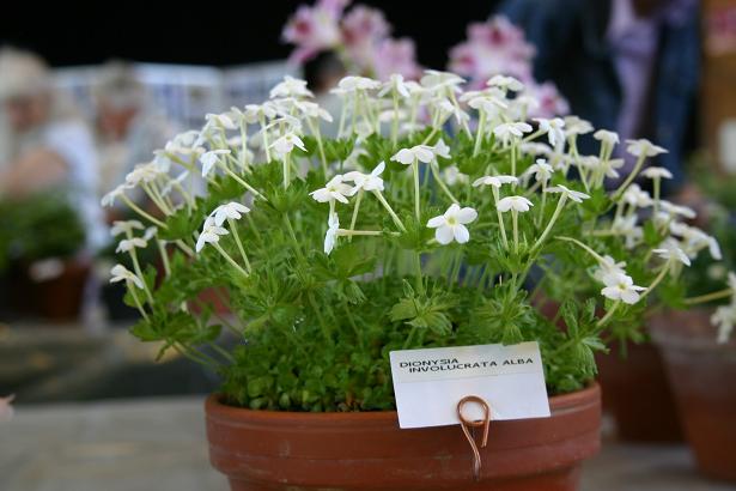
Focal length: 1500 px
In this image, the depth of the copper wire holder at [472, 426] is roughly 22 in.
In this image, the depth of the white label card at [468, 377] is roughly 22 in.
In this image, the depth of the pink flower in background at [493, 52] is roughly 35 in.
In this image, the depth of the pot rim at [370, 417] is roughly 22 in.
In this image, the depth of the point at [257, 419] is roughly 23 in.
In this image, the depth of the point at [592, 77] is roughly 48 in.
